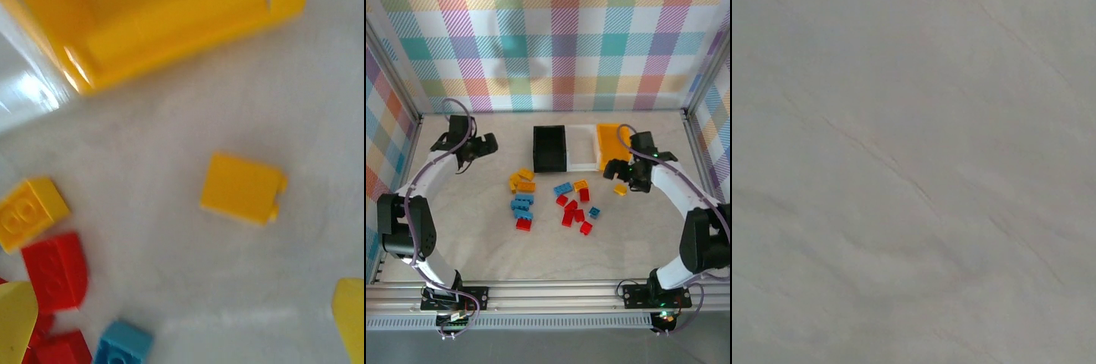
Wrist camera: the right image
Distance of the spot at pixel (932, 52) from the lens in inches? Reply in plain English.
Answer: I'd estimate 11.1 inches.
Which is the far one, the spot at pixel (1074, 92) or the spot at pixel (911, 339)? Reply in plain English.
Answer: That would be the spot at pixel (1074, 92).
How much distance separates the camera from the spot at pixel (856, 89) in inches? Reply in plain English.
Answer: I'd say 10.6 inches.
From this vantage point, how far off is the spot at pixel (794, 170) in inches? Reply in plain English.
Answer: The depth is 9.9 inches.
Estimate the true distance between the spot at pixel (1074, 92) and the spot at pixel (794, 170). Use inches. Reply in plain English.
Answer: I get 6.4 inches.
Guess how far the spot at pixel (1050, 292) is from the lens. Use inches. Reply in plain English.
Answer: The depth is 9.6 inches.
